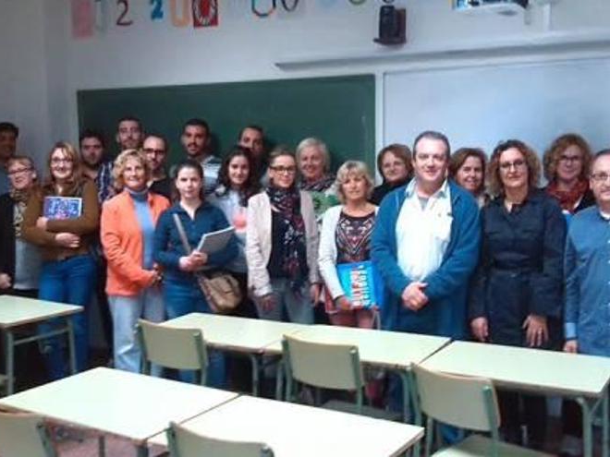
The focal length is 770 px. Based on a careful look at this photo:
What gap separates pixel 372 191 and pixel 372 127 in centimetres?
69

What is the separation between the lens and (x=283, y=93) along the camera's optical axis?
497 centimetres

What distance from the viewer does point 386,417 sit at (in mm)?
3151

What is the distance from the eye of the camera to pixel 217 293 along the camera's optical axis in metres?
4.08

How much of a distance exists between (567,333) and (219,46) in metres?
3.13

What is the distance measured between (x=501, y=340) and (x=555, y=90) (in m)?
1.52

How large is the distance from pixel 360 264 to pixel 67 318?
1565mm

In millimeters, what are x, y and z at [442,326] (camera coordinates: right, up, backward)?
(629, -449, -3509)

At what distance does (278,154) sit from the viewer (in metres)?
4.15

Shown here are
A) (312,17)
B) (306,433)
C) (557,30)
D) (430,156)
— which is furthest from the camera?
(312,17)

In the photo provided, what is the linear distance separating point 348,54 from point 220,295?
1.69 metres

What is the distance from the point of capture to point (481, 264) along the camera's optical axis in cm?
344

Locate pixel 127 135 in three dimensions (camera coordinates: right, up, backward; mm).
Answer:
(-1186, 622, -5118)

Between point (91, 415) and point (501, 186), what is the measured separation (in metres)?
2.06

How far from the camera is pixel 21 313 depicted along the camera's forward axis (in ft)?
12.5

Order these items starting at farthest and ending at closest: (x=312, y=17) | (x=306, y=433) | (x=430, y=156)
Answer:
(x=312, y=17) > (x=430, y=156) > (x=306, y=433)

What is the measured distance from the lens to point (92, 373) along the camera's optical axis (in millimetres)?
2878

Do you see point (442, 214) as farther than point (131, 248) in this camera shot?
No

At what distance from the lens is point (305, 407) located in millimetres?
2436

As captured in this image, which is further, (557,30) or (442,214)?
(557,30)

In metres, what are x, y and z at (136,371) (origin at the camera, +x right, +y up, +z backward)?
(-0.95, -0.80, -4.30)

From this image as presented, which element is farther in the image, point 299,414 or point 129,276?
point 129,276

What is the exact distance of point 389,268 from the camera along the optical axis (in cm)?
348
